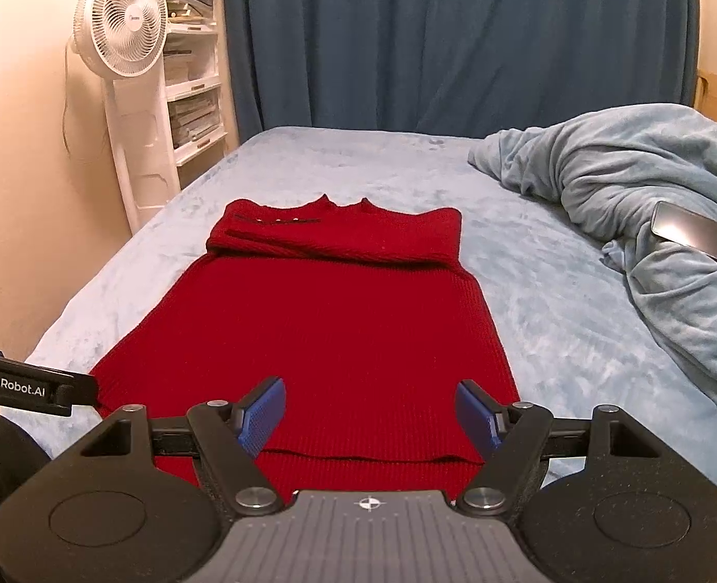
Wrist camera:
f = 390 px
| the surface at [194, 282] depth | 0.59 meters |
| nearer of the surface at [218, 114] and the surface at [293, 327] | The surface at [293, 327] |
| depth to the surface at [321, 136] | 1.40 meters |
